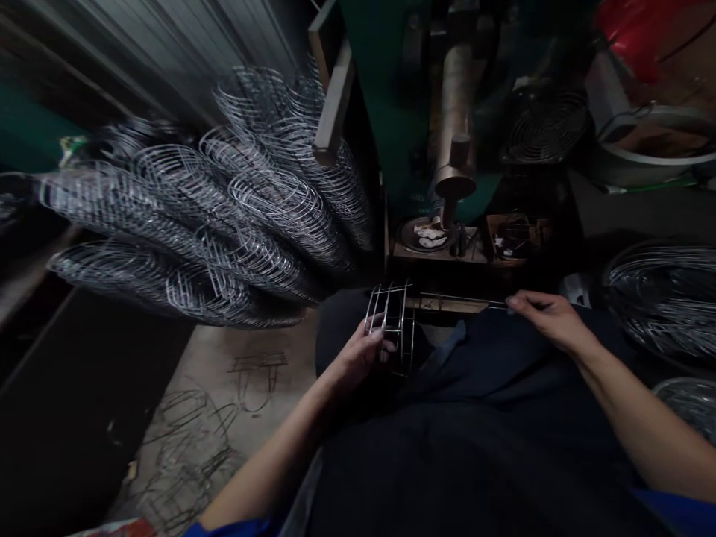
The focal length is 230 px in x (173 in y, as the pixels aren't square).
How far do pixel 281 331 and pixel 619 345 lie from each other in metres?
1.123

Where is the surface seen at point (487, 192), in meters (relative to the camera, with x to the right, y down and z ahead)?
(0.413, -0.321, 0.689)

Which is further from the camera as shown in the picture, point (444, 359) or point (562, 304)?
point (444, 359)

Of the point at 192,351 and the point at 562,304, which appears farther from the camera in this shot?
the point at 192,351

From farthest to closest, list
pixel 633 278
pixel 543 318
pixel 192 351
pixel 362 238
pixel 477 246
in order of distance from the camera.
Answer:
pixel 192 351 → pixel 362 238 → pixel 477 246 → pixel 633 278 → pixel 543 318

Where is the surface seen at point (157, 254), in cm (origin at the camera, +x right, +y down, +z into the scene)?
(-51.7, -4.9, 71.2)

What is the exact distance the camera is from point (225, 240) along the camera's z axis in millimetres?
688

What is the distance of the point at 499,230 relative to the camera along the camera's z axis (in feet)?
2.608

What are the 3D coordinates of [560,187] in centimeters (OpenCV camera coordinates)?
(66.2, -35.2, 66.7)

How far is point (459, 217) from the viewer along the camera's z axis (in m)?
0.836

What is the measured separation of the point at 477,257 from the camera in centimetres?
77.4

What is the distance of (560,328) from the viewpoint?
0.851ft

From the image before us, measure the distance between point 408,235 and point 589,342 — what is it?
634 mm

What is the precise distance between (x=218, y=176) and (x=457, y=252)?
75.3cm

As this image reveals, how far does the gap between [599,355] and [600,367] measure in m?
0.018

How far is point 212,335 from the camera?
1.184 m

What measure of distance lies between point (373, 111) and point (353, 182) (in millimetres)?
198

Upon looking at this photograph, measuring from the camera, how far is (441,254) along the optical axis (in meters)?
0.840

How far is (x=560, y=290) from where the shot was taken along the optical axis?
2.175ft

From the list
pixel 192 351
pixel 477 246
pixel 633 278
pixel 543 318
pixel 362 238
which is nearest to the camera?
pixel 543 318

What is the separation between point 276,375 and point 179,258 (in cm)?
69.2

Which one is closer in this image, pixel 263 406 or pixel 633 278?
pixel 633 278

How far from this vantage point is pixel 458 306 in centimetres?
80.2
